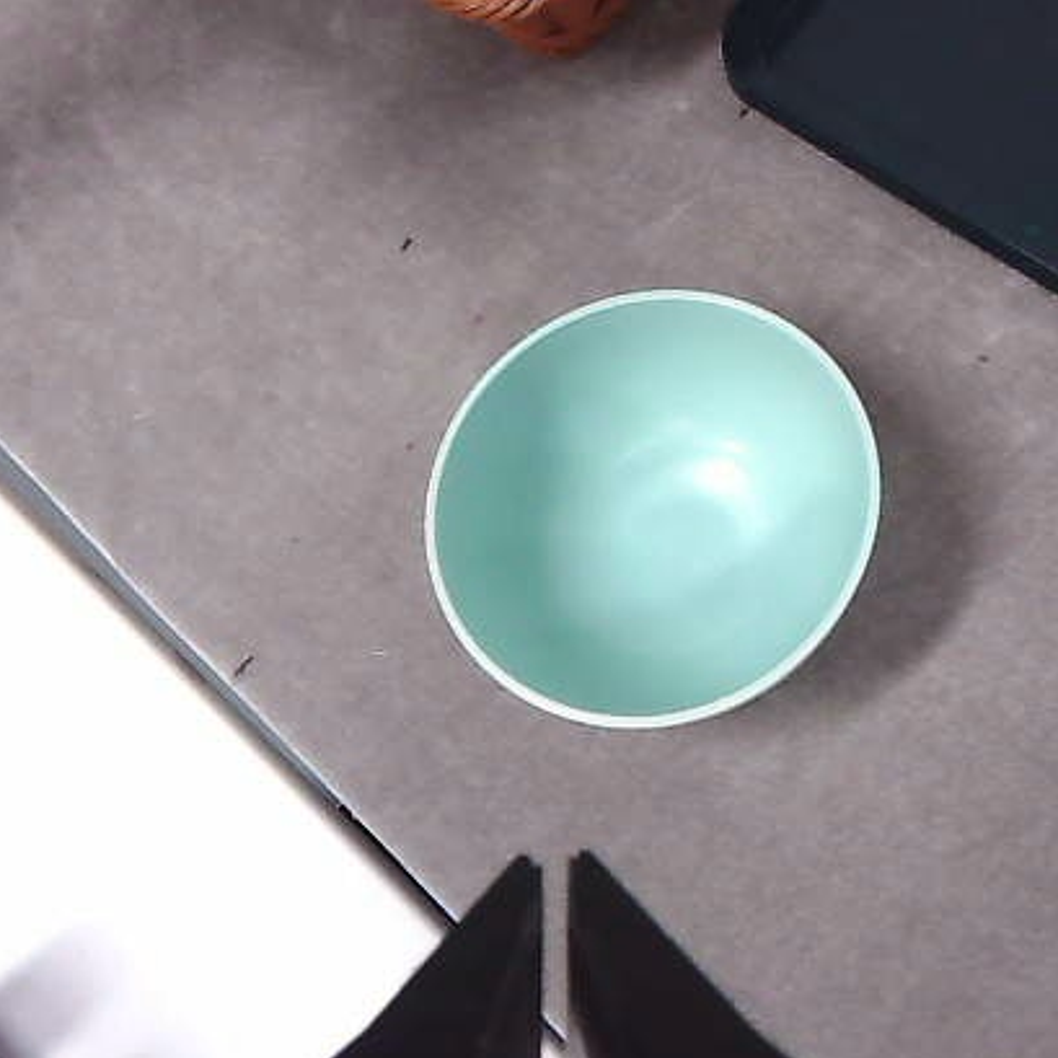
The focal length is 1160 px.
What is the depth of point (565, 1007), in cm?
33.0
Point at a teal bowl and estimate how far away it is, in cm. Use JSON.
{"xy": [650, 513], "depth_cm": 36.1}
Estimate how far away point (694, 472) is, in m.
0.360
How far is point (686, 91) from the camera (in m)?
0.398
